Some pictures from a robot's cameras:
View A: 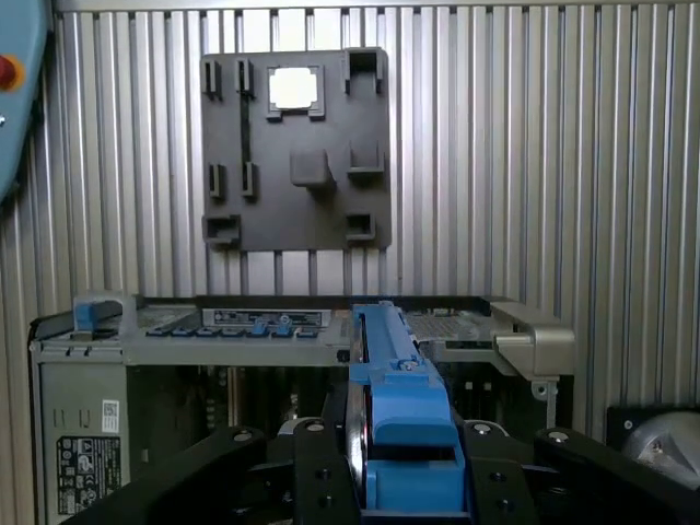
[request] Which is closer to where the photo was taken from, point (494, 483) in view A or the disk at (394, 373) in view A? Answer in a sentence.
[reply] For point (494, 483) in view A versus the disk at (394, 373) in view A, closer to the camera is point (494, 483) in view A.
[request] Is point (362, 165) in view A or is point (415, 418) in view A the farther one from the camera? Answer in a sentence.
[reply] Between point (362, 165) in view A and point (415, 418) in view A, the object deeper in the scene is point (362, 165) in view A.
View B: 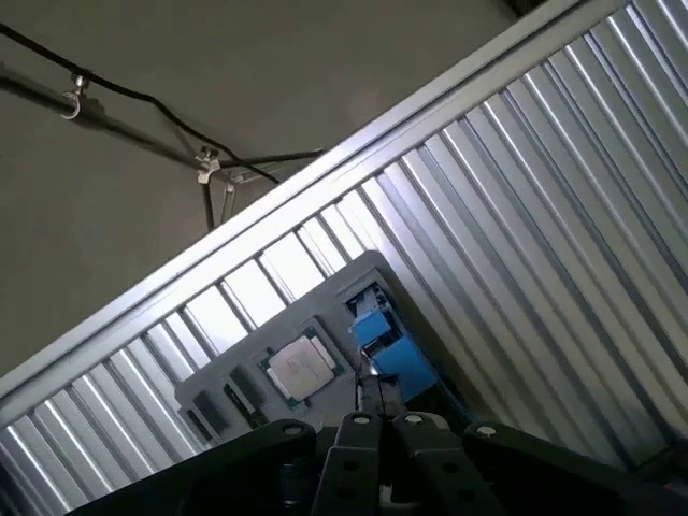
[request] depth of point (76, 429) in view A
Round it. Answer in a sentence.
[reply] The distance between the lens and point (76, 429) in view A is 33 centimetres.
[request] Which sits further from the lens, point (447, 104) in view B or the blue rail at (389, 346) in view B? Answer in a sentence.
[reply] From the camera's viewpoint, the farther of the blue rail at (389, 346) in view B and point (447, 104) in view B is point (447, 104) in view B.
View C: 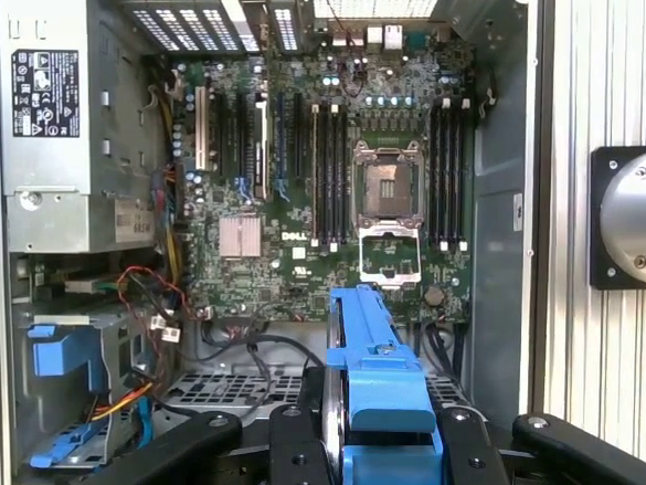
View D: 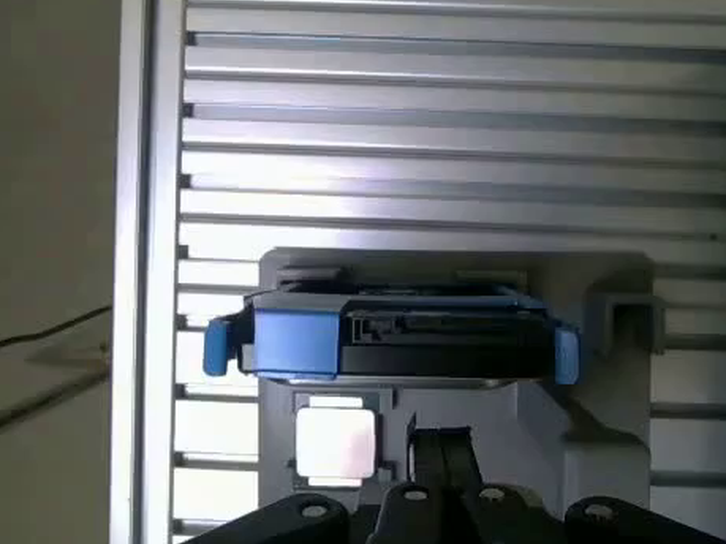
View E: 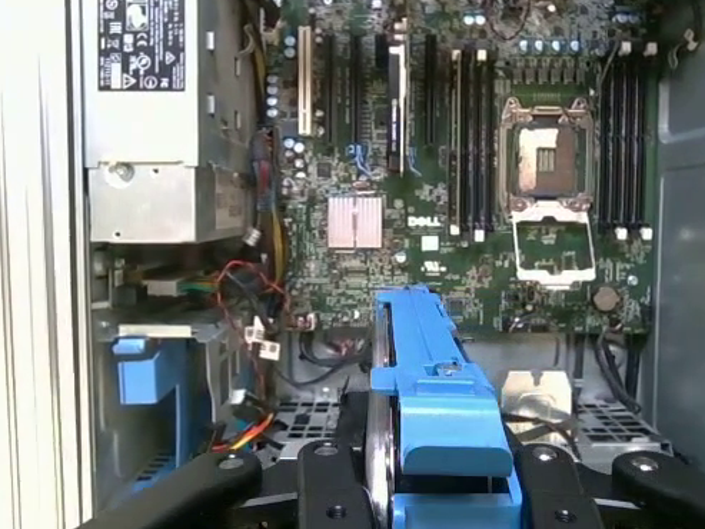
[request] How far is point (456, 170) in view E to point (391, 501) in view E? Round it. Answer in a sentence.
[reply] Measured point to point, point (456, 170) in view E and point (391, 501) in view E are 38 centimetres apart.
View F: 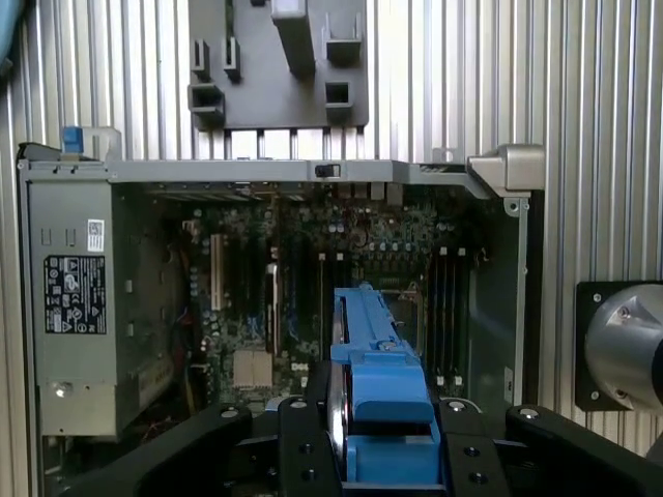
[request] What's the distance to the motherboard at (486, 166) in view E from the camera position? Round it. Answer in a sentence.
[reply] Along the camera's viewing axis, the motherboard at (486, 166) in view E is 45 centimetres out.
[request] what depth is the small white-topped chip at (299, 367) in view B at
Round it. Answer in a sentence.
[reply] The range from the camera to the small white-topped chip at (299, 367) in view B is 33 centimetres.
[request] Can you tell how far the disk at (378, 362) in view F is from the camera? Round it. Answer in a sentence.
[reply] The distance between the lens and the disk at (378, 362) in view F is 11 centimetres.
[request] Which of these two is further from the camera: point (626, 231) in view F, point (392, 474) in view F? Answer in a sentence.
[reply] Of the pair point (626, 231) in view F and point (392, 474) in view F, the one farther out is point (626, 231) in view F.
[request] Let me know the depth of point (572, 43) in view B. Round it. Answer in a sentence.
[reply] The distance between the lens and point (572, 43) in view B is 34 centimetres.
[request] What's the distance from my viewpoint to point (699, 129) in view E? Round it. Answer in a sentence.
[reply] Point (699, 129) in view E lies at roughly 39 centimetres from the camera.
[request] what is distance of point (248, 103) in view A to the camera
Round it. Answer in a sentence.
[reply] Point (248, 103) in view A lies at roughly 47 centimetres from the camera.
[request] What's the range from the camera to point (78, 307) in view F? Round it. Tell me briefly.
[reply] The depth of point (78, 307) in view F is 33 centimetres.
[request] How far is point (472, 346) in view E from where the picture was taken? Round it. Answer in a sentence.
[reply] Looking through the camera, point (472, 346) in view E is about 48 centimetres away.
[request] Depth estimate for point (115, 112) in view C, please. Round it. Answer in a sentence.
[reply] The range from the camera to point (115, 112) in view C is 36 centimetres.
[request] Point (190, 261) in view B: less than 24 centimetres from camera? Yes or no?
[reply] no
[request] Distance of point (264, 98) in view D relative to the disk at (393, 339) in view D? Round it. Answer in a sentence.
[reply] As the crow flies, the disk at (393, 339) in view D to point (264, 98) in view D is 20 centimetres.
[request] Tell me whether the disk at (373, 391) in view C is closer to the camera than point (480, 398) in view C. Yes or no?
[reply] yes
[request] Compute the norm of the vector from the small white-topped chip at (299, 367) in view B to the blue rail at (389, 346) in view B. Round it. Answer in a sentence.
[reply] The actual distance between the small white-topped chip at (299, 367) in view B and the blue rail at (389, 346) in view B is close to 16 centimetres.
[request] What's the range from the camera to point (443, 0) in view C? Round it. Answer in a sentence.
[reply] The photo places point (443, 0) in view C at a depth of 38 centimetres.
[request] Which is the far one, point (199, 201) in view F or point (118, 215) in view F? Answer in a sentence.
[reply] Between point (118, 215) in view F and point (199, 201) in view F, the one that lies farther from the camera is point (199, 201) in view F.
